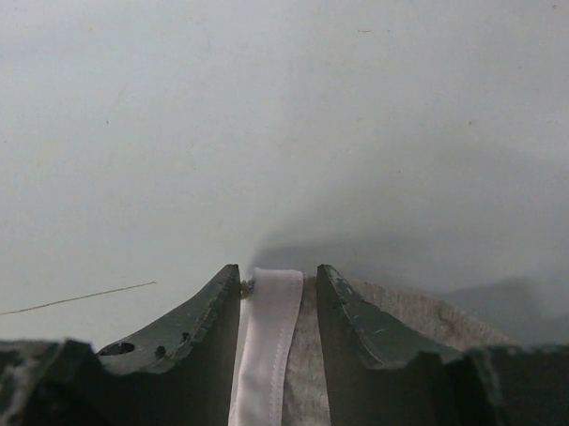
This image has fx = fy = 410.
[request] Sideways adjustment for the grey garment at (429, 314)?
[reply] For the fingers to line up with the grey garment at (429, 314), the hand should shift 6.1 centimeters to the right.
